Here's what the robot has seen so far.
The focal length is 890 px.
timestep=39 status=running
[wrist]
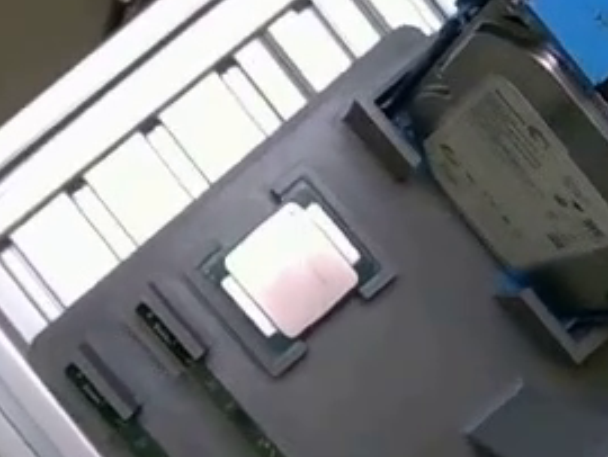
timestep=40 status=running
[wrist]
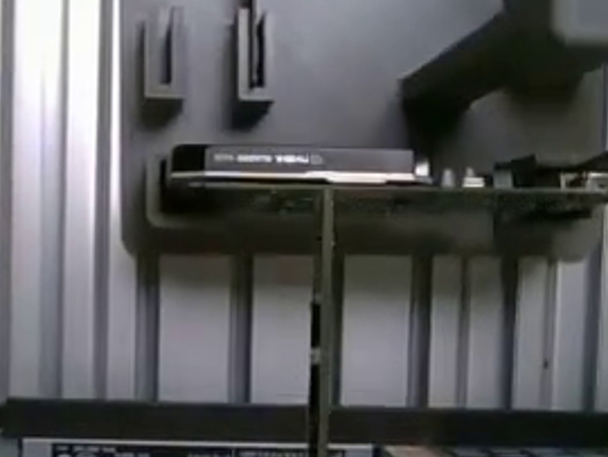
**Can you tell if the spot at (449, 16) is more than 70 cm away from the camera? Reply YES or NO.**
NO

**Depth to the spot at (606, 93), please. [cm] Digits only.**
41.1

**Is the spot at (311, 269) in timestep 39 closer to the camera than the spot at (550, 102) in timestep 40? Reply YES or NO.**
YES

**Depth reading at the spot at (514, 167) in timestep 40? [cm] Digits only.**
34.0

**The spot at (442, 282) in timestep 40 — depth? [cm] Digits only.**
39.6

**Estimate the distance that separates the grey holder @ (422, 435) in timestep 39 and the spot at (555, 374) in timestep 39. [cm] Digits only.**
5.9

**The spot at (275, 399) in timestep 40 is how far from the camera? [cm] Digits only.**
37.7

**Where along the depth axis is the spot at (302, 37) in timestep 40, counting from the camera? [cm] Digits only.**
37.8

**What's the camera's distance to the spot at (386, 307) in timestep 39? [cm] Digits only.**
36.1

